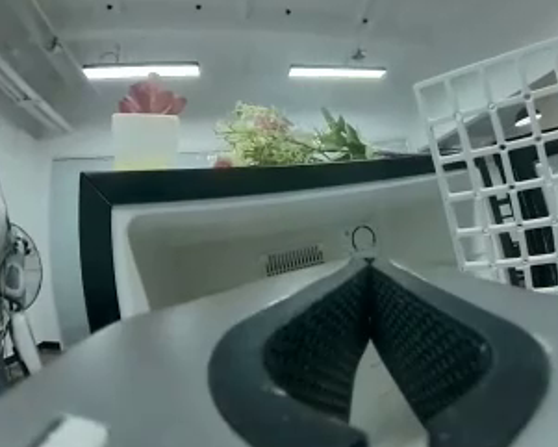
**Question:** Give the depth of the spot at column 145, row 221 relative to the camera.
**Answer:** 202 millimetres

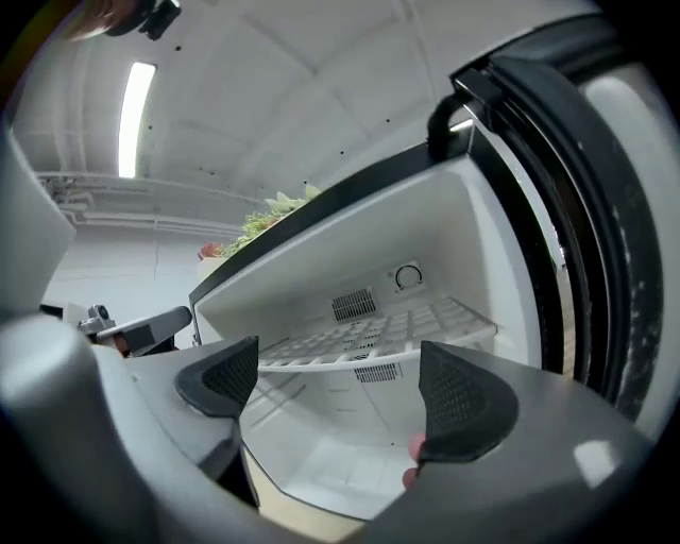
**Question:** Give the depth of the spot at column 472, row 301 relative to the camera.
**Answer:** 131 millimetres

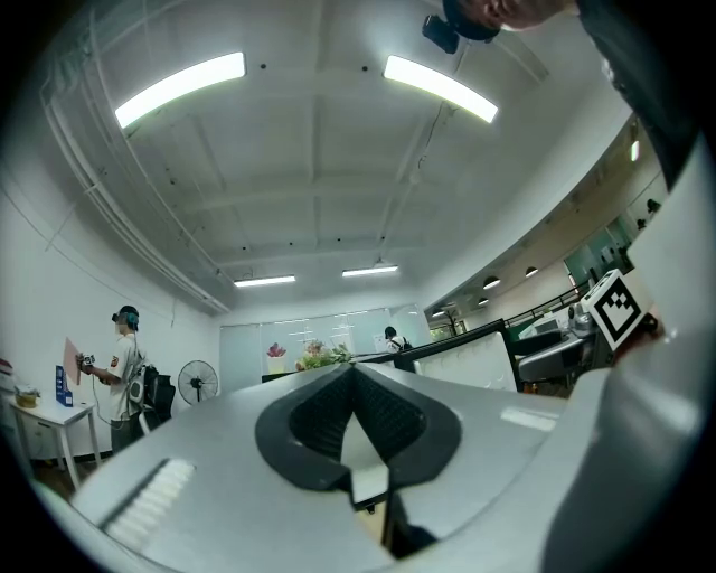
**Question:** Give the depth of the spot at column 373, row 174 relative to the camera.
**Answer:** 2652 millimetres

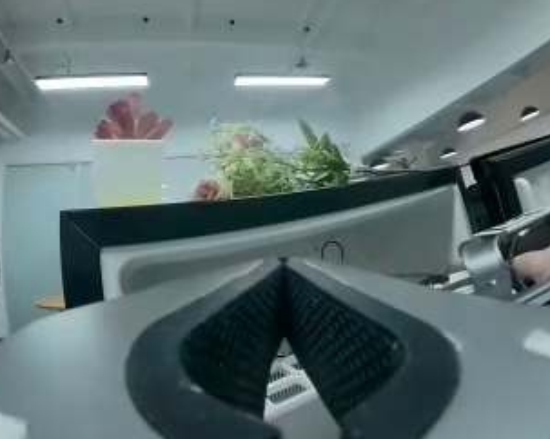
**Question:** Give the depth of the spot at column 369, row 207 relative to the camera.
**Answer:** 237 millimetres

